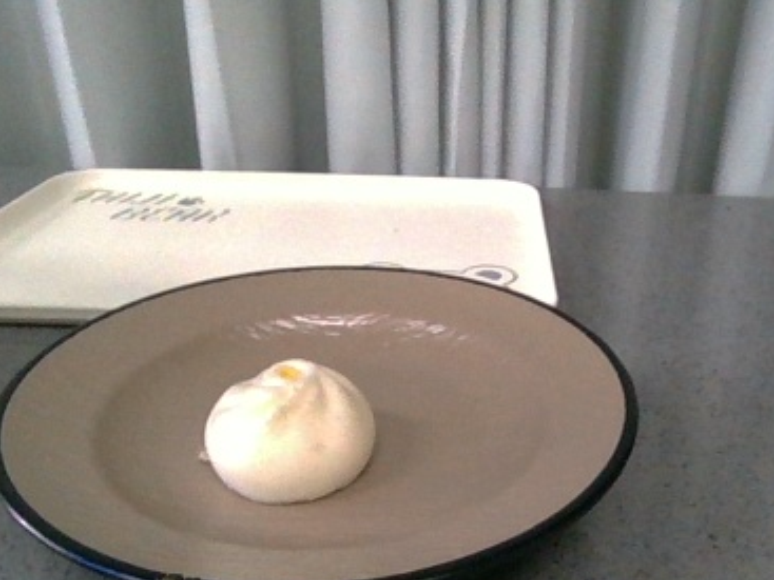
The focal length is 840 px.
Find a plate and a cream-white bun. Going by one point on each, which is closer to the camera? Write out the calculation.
Plate: pixel (502, 401), depth ≈ 33.9 cm
Cream-white bun: pixel (292, 433), depth ≈ 27.4 cm
Depths: 27.4 < 33.9
Answer: cream-white bun
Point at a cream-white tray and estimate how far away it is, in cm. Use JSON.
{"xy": [89, 243], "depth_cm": 58.4}
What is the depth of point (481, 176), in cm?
72.7
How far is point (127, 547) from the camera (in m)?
0.231
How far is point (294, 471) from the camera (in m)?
0.276
